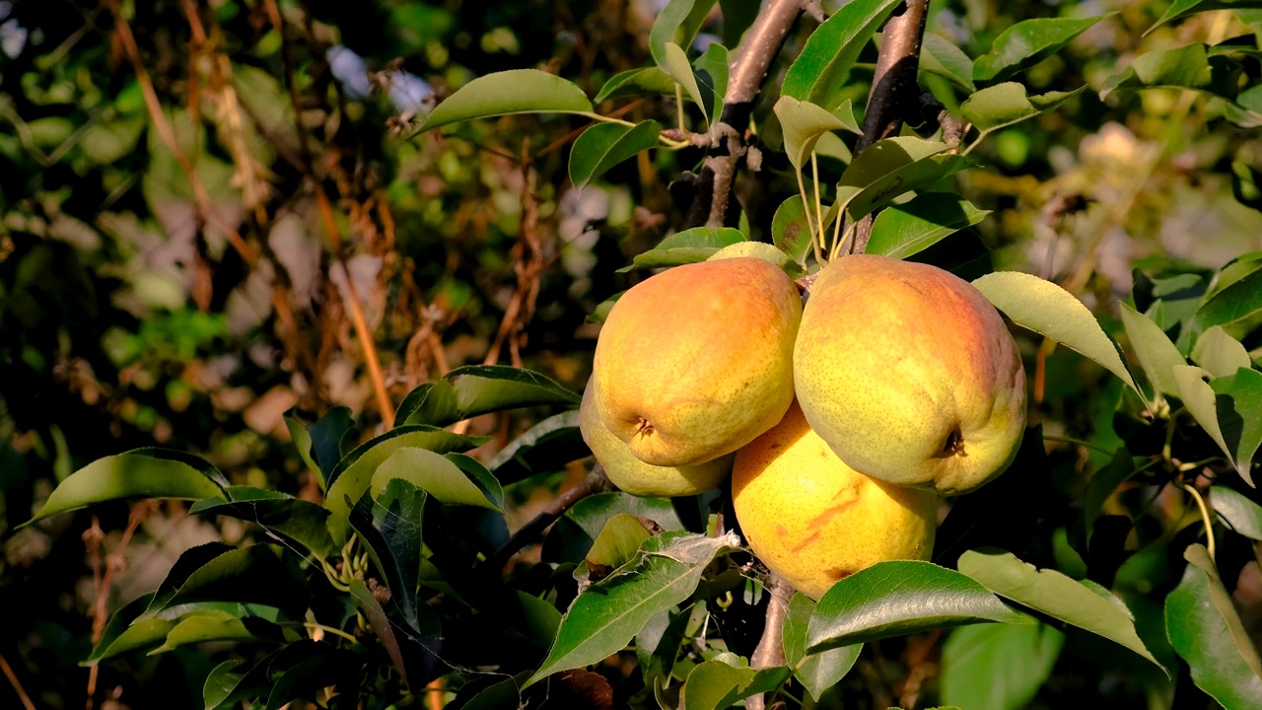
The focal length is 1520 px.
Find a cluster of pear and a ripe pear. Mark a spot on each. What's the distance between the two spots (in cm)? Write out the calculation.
Cluster of pear: at (806, 403), depth ≈ 44.2 cm
Ripe pear: at (910, 376), depth ≈ 42.6 cm
Offset across the image ≈ 2.8 cm
Depth offset = 44.2 − 42.6 = 1.6 cm
Distance = √(offset across the image² + depth offset²) = √(2.8² + 1.6²) = 3.2 cm
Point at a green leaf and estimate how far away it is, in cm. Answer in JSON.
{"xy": [900, 605], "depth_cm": 43.0}
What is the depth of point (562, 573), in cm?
56.9
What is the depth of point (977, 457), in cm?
43.8
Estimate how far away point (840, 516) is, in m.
0.453
